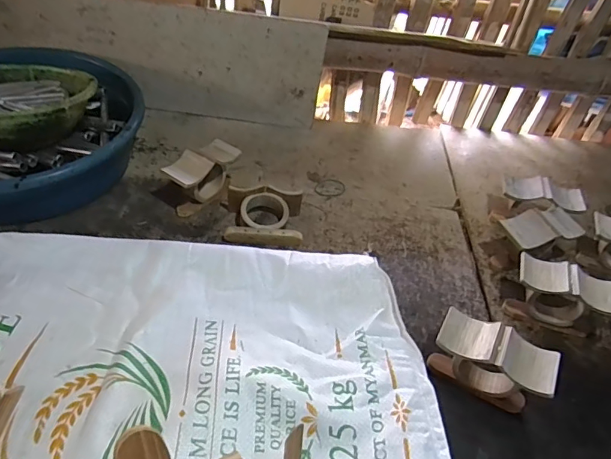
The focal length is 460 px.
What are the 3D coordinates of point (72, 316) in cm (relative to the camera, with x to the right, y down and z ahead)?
(-26.1, 9.7, 51.4)

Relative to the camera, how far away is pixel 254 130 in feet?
2.786

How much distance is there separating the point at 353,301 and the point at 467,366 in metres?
0.143

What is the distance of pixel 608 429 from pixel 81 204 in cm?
70.7

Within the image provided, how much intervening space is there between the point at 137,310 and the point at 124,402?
0.368 ft

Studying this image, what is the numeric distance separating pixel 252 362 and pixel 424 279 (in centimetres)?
26.0

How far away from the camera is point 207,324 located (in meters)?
0.522

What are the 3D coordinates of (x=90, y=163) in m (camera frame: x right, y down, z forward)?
(-0.276, -0.085, 0.589)

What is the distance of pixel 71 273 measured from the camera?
555 millimetres

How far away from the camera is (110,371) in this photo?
0.468 meters

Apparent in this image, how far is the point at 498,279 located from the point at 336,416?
316 millimetres

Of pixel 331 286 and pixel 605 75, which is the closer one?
pixel 331 286

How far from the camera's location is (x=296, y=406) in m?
0.449

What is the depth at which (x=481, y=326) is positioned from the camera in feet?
1.547

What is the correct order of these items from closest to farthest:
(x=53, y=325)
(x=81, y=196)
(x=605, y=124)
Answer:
(x=53, y=325) < (x=81, y=196) < (x=605, y=124)

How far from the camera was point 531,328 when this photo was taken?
0.572m

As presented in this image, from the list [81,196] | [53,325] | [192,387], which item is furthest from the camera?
[81,196]

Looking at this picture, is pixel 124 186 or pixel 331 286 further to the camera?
pixel 124 186

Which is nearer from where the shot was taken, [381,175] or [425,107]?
[381,175]

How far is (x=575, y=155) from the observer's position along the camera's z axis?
0.885 meters

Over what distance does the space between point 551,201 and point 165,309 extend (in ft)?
1.763

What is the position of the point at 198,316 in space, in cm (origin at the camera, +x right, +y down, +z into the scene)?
(-12.4, 10.1, 52.8)

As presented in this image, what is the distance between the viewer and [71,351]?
0.482m
